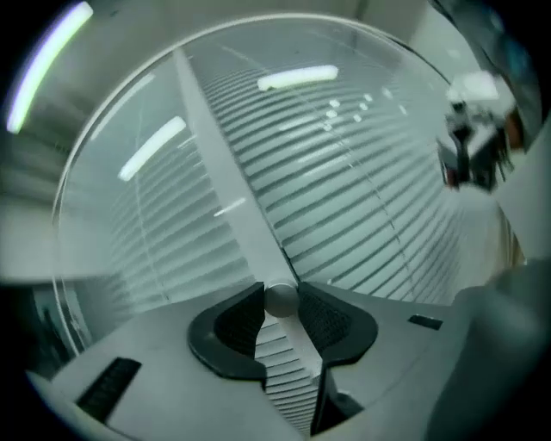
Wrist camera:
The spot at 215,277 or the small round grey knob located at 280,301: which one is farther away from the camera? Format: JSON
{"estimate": "spot at 215,277"}
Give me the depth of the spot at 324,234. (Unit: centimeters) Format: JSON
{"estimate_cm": 17.4}
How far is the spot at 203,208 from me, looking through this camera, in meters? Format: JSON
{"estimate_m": 0.171}
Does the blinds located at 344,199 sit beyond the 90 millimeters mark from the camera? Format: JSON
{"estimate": true}
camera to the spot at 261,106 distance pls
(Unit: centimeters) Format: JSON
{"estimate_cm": 20.3}
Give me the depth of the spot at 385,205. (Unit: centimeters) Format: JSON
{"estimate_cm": 17.6}
